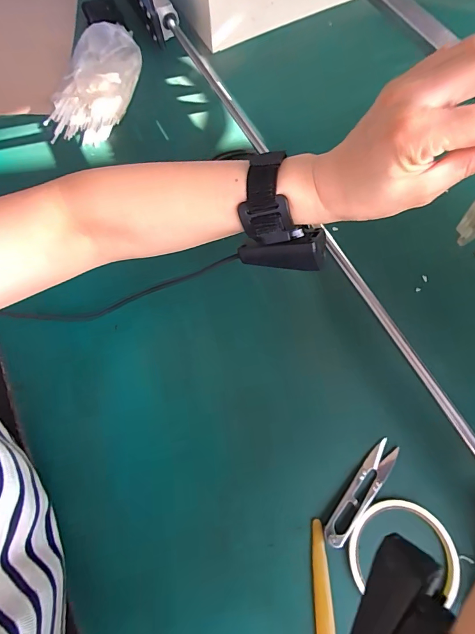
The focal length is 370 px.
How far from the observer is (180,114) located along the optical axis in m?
0.505

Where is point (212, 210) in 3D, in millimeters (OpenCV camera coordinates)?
(-18, -78, 264)

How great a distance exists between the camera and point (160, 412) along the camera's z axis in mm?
429

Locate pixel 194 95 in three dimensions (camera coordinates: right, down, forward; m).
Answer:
(-0.062, -0.319, 0.513)

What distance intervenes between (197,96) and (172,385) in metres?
0.405

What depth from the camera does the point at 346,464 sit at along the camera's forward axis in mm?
358

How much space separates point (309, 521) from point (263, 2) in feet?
2.145

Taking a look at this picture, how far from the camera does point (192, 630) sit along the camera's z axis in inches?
12.88

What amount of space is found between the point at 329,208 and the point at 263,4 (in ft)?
1.512

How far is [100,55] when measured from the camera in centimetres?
51.0

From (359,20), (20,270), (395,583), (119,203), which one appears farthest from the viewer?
(359,20)

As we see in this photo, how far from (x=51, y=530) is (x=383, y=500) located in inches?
11.52

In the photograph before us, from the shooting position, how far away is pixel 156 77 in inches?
20.64

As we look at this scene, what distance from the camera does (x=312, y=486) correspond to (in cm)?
35.8

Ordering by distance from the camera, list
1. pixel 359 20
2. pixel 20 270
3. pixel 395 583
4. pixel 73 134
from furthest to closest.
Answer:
pixel 359 20 > pixel 73 134 > pixel 20 270 > pixel 395 583

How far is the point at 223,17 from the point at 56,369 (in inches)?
20.66

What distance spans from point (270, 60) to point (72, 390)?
575 mm

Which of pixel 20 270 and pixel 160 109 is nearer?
pixel 20 270

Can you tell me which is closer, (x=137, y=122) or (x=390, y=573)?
(x=390, y=573)

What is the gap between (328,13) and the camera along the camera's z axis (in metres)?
0.572

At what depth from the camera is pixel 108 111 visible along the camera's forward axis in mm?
485

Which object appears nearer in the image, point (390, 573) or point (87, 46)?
point (390, 573)

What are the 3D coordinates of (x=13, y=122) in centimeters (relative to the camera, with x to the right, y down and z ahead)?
(-31.7, -27.5, 50.1)
